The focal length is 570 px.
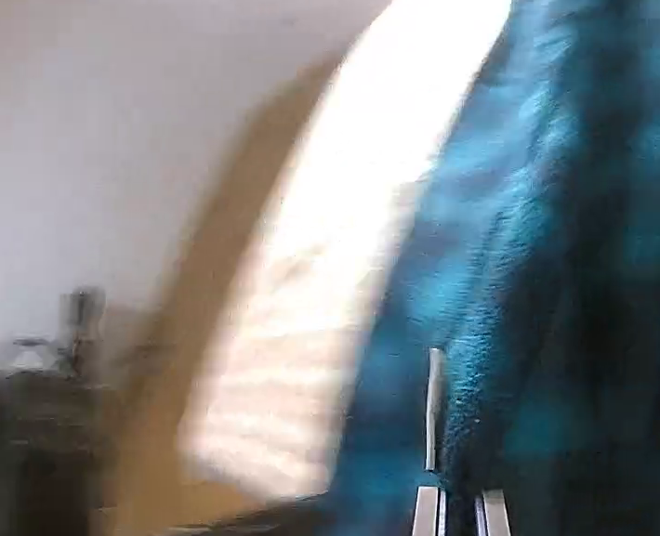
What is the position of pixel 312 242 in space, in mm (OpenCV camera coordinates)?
(-16, -23, 531)

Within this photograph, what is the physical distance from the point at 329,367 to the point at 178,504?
1256mm

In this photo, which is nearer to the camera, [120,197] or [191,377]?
[191,377]

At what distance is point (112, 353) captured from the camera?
2.422 m

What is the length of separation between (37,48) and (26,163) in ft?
1.729

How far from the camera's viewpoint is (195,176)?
2632 mm

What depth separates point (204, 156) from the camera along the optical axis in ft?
8.672

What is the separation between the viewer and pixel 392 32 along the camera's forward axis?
2.262 feet

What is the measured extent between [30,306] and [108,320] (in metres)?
0.371

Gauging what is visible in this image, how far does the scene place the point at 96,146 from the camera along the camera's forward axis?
2.404m

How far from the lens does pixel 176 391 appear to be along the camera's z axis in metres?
1.833

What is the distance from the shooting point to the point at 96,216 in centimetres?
241.2

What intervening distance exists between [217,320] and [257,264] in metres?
1.207

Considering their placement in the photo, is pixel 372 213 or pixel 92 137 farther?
pixel 92 137

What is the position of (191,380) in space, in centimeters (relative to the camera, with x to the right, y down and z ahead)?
(-44.1, 33.8, 175.0)

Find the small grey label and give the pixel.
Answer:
(436,404)

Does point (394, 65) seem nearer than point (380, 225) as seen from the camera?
No

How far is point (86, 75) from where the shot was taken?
236.2 centimetres
